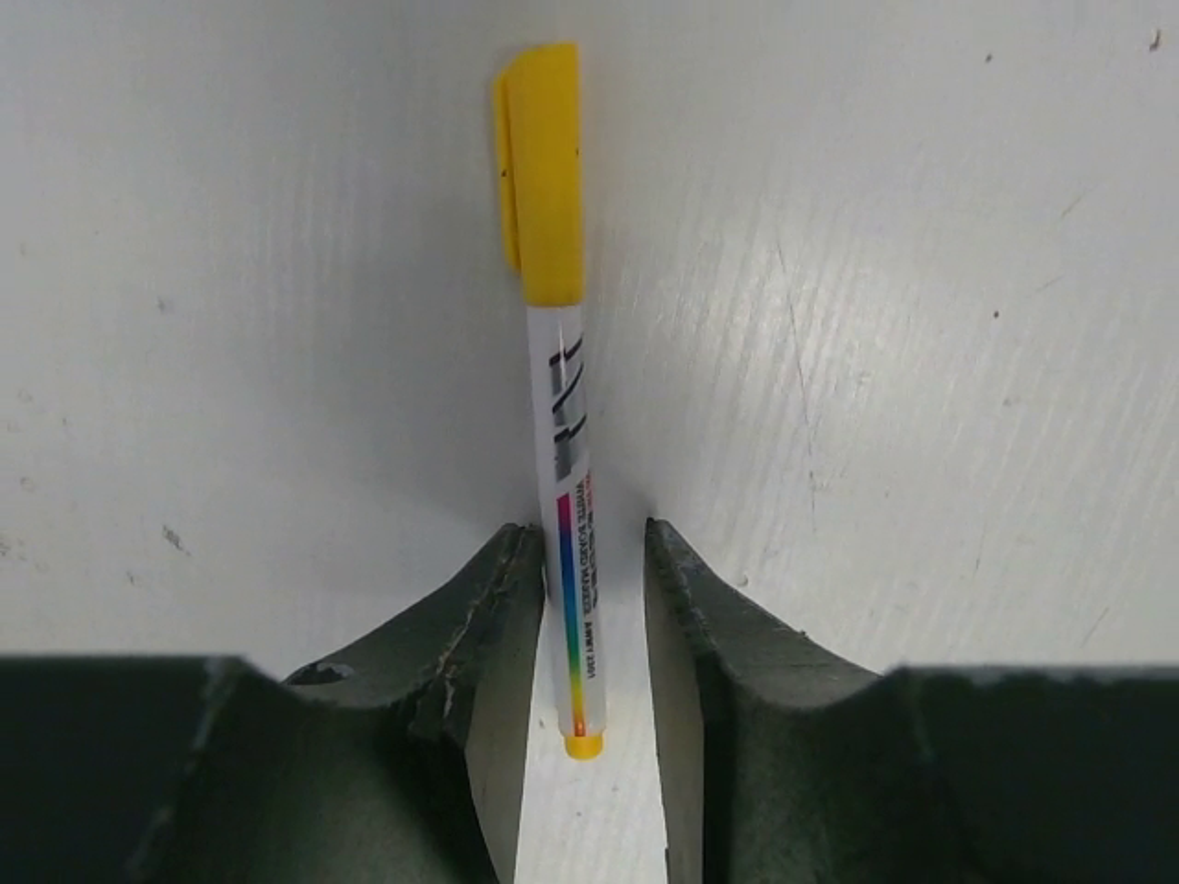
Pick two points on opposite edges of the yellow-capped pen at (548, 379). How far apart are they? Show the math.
Real size ≈ 13.7 cm
Edge pixels: (534, 51), (564, 735)
Apparent size = sqrt((564 - 534)^2 + (735 - 51)^2) = 685 px
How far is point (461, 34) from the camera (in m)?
0.121
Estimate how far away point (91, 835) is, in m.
0.029
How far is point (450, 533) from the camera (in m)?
0.150
